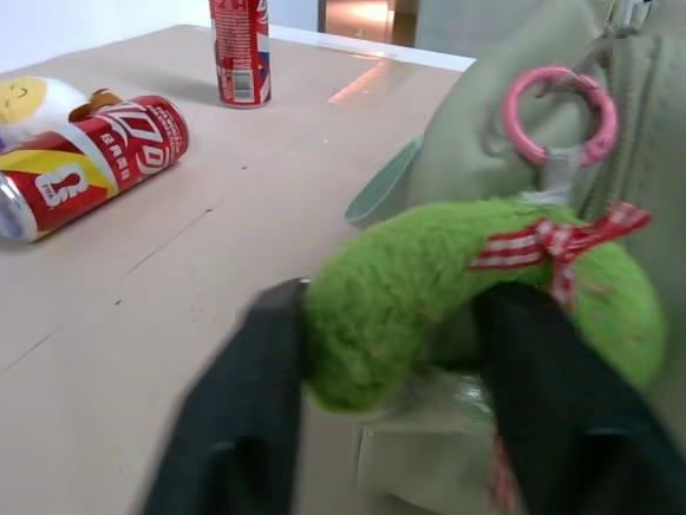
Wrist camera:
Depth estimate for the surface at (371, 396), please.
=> 3.3 inches
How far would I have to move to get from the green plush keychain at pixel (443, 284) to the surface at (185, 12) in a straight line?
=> 32.2 inches
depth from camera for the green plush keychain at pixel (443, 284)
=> 3.2 inches
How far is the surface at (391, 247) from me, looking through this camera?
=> 3.3 inches
